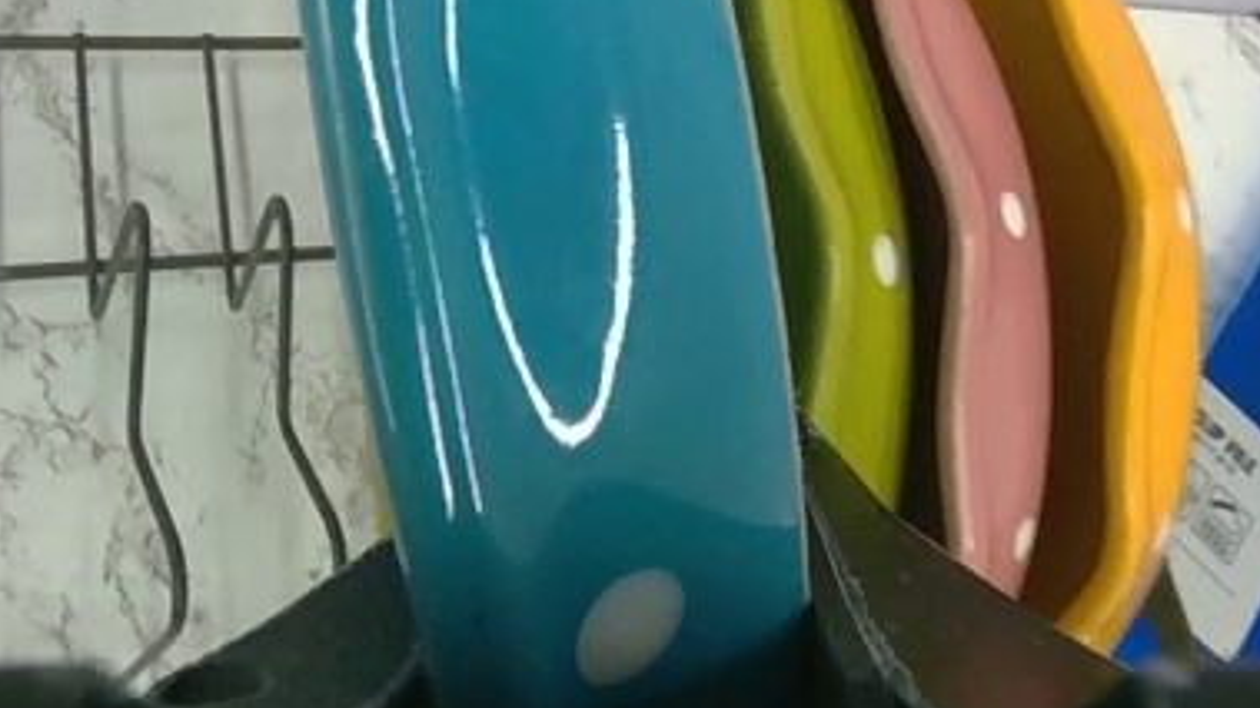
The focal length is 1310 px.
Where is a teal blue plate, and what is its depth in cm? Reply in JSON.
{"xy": [520, 111], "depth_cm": 7.7}
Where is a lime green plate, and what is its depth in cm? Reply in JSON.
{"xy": [819, 164], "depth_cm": 16.6}
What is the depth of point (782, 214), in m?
0.165
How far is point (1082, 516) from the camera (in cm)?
18.5
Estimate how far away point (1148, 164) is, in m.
0.183
